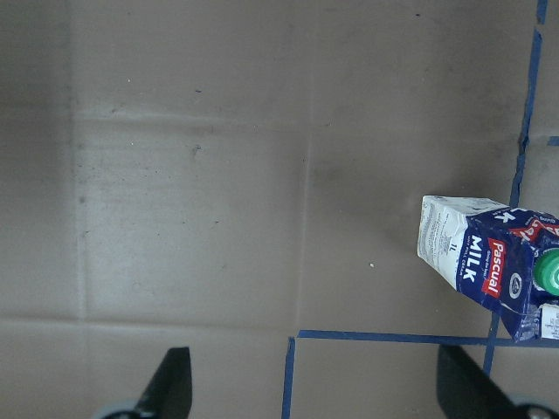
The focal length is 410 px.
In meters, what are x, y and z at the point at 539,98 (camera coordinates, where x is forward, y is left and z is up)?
(0.428, -0.274, 0.120)

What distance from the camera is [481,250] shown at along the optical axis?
32.5 cm

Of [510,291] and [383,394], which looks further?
[383,394]

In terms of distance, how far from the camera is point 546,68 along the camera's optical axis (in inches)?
16.63

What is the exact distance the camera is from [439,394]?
0.473ft

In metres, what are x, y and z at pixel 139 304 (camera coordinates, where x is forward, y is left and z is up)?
(0.468, 0.163, -0.108)

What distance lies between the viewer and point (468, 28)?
16.32 inches

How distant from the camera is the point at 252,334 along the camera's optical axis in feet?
1.564

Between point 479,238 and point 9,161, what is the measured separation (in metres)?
0.473

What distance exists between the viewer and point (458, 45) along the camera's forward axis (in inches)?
16.44

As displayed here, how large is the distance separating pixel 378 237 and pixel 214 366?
24.6 cm

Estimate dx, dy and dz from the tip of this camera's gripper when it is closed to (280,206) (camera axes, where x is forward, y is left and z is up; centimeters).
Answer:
(28.8, 1.2, 6.3)

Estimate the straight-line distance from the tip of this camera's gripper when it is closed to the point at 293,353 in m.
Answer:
0.340

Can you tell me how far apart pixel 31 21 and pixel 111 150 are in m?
0.149

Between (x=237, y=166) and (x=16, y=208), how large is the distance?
9.80 inches

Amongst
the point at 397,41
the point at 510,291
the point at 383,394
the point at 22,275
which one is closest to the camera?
the point at 510,291

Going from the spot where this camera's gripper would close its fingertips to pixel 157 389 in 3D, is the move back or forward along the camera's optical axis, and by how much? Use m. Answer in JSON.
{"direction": "back", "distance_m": 0.044}

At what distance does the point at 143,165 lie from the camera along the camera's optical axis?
0.438 metres

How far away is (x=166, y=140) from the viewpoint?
43.3cm

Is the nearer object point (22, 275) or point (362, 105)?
point (362, 105)

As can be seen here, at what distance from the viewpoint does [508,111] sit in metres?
0.431

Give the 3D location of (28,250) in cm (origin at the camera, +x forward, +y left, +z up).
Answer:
(45.5, 28.4, -4.5)

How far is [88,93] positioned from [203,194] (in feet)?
0.516

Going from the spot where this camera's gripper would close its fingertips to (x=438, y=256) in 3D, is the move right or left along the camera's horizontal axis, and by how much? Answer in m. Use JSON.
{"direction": "right", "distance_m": 0.139}

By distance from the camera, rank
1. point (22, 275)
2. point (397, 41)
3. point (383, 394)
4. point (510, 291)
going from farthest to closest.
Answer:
1. point (383, 394)
2. point (22, 275)
3. point (397, 41)
4. point (510, 291)

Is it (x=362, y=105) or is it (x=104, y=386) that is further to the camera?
(x=104, y=386)

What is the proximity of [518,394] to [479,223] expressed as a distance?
1.002ft
